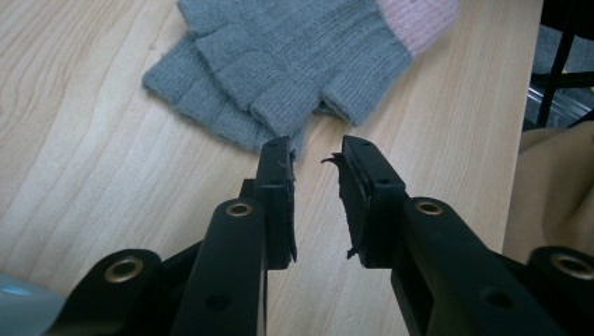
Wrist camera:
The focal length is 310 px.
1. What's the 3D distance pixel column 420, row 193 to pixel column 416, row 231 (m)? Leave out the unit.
0.121
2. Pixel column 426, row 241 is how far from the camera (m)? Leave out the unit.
0.062
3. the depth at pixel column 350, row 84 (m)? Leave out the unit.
0.171
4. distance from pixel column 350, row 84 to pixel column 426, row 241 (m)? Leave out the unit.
0.125
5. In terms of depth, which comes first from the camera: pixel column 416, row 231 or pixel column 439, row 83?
pixel column 416, row 231
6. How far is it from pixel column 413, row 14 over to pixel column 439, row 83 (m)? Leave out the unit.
0.049
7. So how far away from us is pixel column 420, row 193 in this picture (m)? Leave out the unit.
0.178
